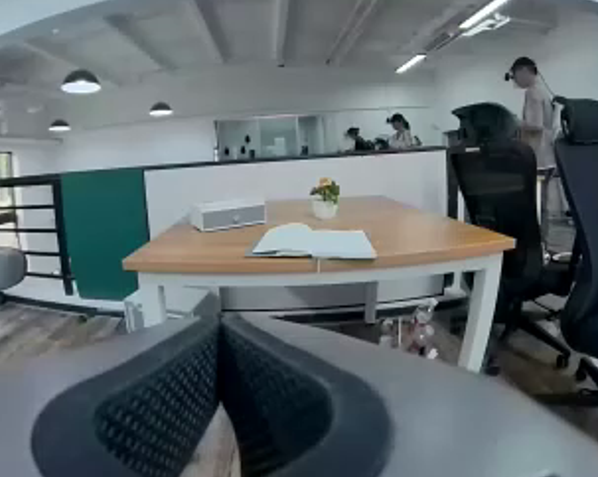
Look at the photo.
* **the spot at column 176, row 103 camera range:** 18.6 ft
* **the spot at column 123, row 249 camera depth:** 5.8 ft
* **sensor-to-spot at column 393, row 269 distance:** 2.5 ft
